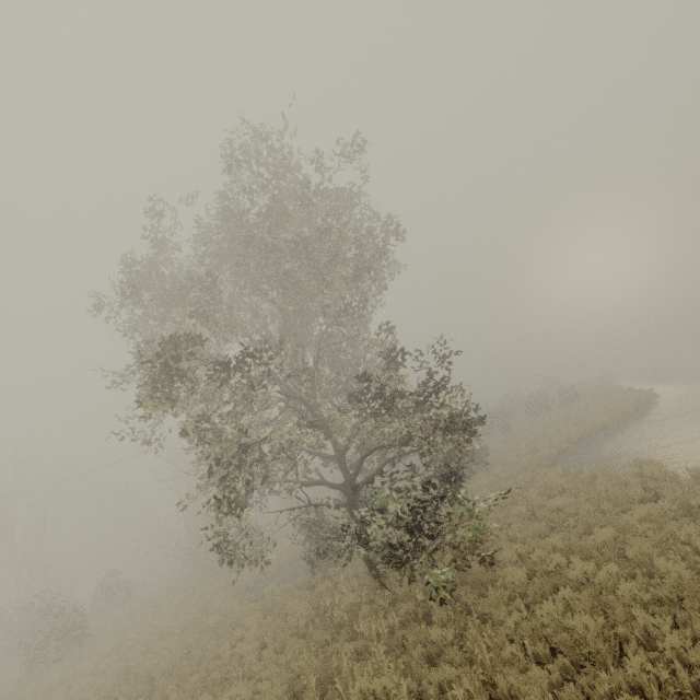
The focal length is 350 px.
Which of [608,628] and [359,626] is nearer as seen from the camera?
[608,628]

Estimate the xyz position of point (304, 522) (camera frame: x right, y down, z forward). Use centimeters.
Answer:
(-206, 781, 1586)

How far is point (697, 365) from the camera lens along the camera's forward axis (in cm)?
2941

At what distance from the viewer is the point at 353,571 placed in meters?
14.2

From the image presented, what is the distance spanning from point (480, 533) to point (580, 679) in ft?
8.54

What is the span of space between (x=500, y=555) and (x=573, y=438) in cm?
1458

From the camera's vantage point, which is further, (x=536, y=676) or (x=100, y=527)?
(x=100, y=527)

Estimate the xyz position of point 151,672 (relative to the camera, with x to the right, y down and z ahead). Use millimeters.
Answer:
(-7054, 11446, 12438)

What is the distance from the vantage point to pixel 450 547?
320 inches

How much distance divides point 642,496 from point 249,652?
13152 mm

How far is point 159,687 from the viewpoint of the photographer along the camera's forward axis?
11227 mm

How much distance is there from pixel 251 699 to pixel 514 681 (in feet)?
22.6

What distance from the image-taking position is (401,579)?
838 centimetres

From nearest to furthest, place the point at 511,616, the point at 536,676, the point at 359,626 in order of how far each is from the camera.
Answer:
the point at 536,676
the point at 511,616
the point at 359,626

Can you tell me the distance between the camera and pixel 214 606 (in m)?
16.5

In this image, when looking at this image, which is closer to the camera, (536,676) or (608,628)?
(536,676)

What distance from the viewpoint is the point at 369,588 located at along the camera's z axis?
11875 mm

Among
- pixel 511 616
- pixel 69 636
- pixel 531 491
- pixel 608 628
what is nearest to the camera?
pixel 608 628

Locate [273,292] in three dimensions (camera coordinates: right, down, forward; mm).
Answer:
(-2399, -1812, 11047)

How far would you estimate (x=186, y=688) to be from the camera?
9992 millimetres
